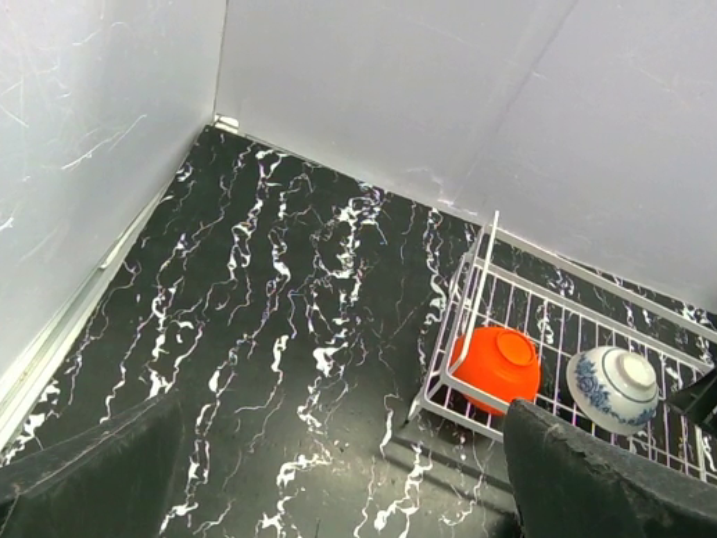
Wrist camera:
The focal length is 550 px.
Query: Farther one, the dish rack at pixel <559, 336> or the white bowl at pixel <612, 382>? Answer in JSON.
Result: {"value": "dish rack"}
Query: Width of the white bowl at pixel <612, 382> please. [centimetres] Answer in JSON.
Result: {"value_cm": 9.8}
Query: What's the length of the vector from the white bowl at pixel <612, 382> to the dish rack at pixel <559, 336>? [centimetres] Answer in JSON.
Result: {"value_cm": 17.0}
